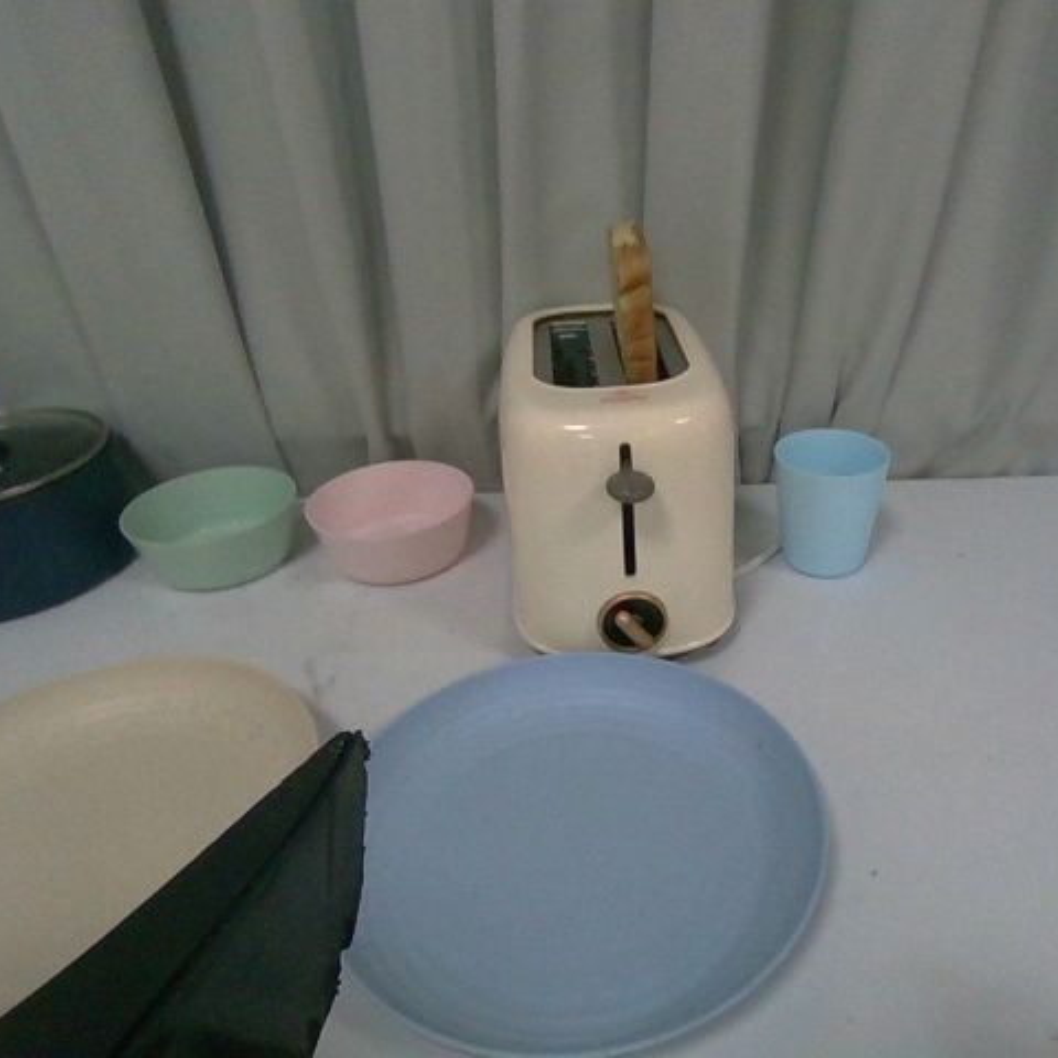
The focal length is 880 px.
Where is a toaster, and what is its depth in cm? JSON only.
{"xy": [620, 468], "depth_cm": 45.1}
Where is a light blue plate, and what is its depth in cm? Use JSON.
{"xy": [596, 869], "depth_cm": 40.3}
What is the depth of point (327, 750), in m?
0.091
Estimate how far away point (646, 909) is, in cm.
38.3
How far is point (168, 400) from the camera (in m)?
0.667
